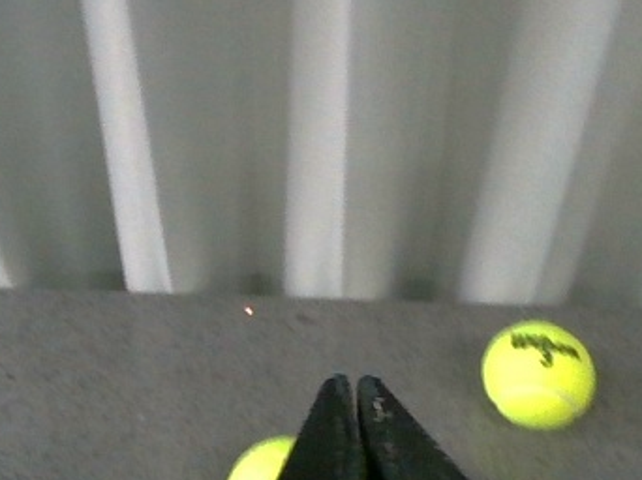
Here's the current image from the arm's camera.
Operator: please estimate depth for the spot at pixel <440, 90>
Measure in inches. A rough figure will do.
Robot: 20 inches.
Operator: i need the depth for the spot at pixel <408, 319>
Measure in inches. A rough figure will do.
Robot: 24 inches.
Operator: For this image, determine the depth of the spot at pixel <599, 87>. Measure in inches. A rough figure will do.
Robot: 20 inches.
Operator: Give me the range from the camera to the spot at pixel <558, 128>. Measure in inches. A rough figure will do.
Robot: 20 inches.
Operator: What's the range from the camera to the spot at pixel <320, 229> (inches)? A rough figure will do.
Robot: 22 inches.
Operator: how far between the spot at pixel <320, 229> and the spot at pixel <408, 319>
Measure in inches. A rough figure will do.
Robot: 4 inches.
